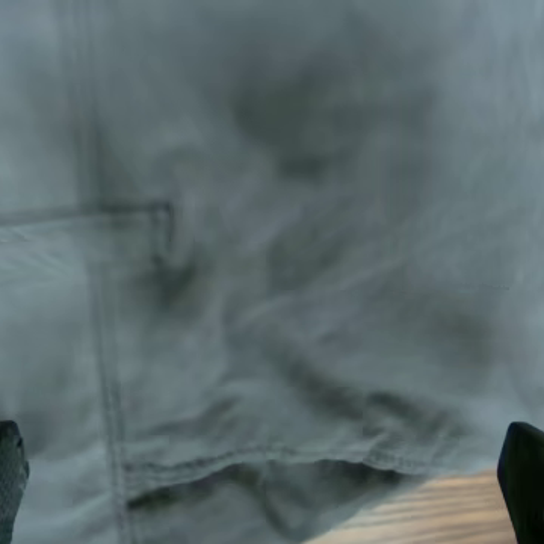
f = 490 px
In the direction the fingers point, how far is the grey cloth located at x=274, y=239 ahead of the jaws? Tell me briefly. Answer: The grey cloth located at x=274, y=239: 1.4 in.
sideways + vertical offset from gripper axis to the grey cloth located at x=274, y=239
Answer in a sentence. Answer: Move the gripper 0.1 in to the right and 1.2 in up.
